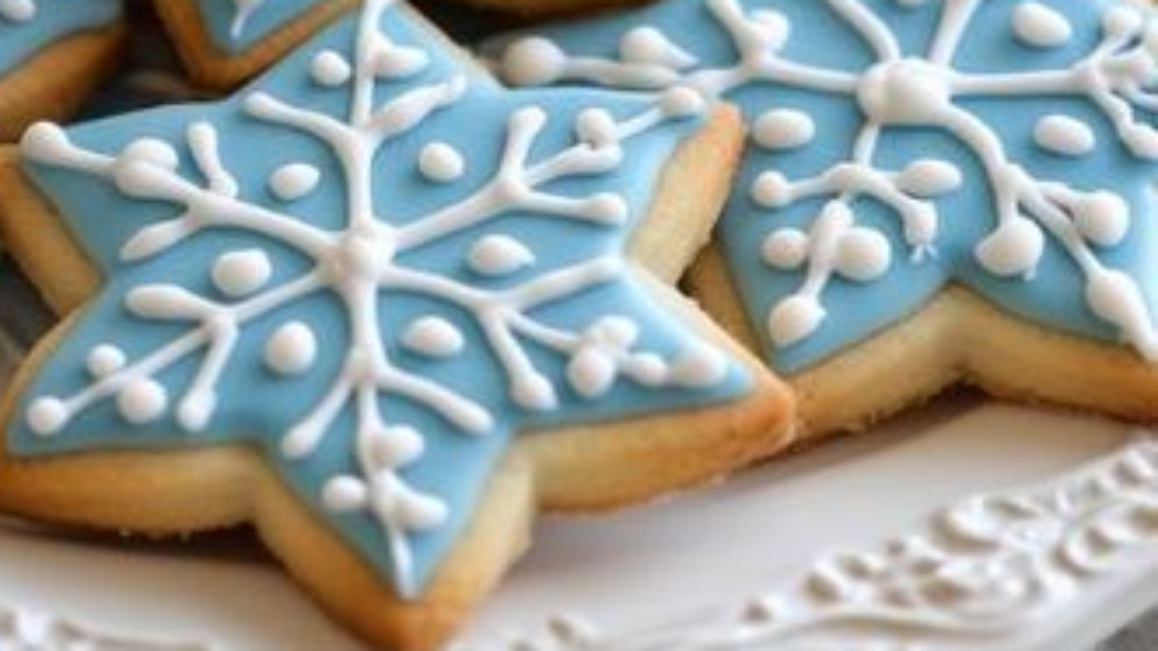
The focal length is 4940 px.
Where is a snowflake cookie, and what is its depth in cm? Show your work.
Pixel: (372, 316)
Edges: (29, 358), (757, 365)
Size in pixels = sqrt((757 - 29)**2 + (365 - 358)**2) = 728 px
True size ~ 7.5 cm
Distance = focal length * true size / size in pixels = 4940 * 7.5 / 728 = 50.9 cm
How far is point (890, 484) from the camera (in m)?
0.51
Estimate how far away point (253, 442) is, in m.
0.50
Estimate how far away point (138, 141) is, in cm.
52.4
